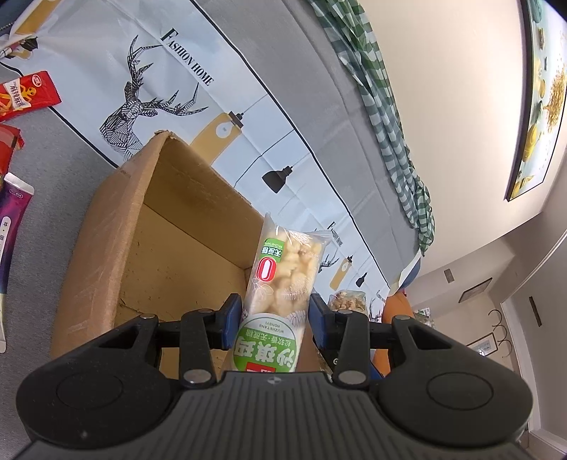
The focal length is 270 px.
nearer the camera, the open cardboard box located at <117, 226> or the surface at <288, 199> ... the open cardboard box located at <117, 226>
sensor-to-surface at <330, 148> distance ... 23 inches
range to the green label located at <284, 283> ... 6 inches
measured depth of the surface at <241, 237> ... 15 inches
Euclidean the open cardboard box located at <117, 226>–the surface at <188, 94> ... 13 inches
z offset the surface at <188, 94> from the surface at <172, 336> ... 12 inches
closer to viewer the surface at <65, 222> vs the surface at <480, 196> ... the surface at <65, 222>
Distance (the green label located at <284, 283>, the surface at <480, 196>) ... 59 inches
